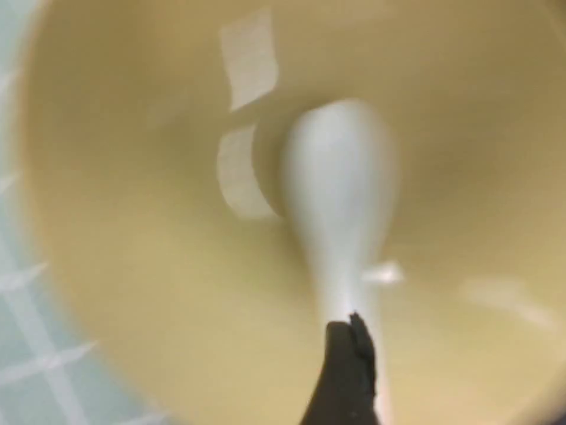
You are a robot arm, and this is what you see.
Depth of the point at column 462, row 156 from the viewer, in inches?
about 9.6 inches
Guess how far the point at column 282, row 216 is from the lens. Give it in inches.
about 10.2 inches
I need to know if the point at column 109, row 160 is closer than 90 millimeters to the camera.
no
